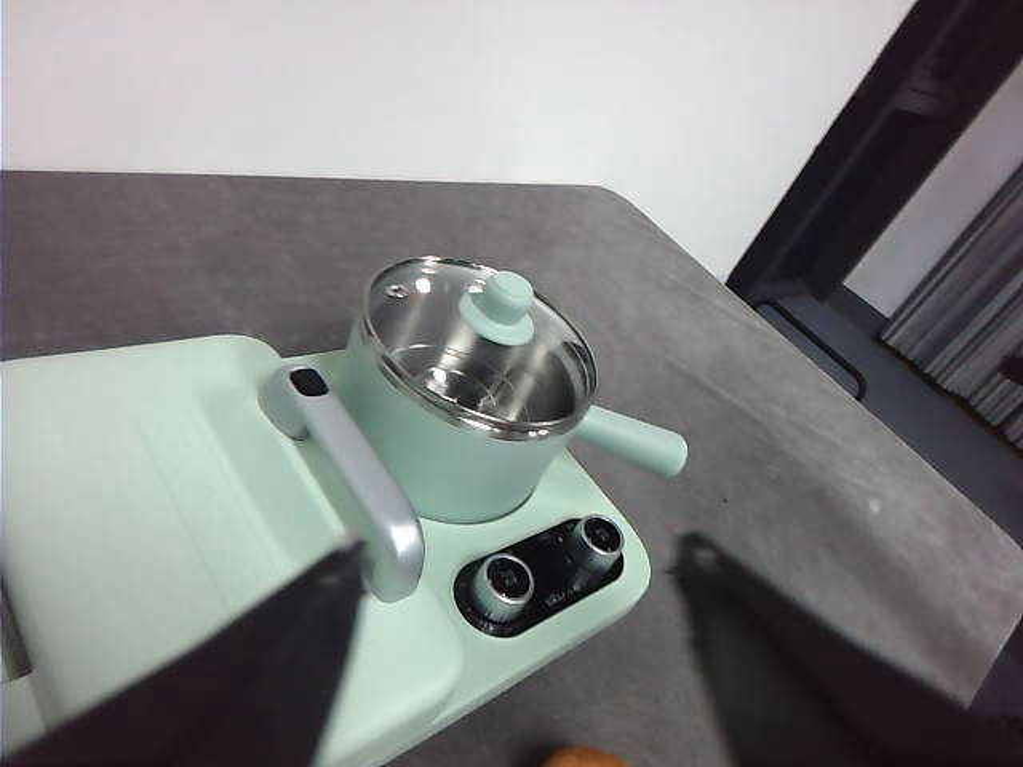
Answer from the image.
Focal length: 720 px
The estimated width of the knob located at column 502, row 582 is 0.034 metres.
The distance from the camera to the knob located at column 502, row 582 is 0.407 metres.
The distance of the knob located at column 502, row 582 from the lid located at column 459, row 331 is about 0.148 metres.
At its longest, the lid measures roughly 0.152 metres.
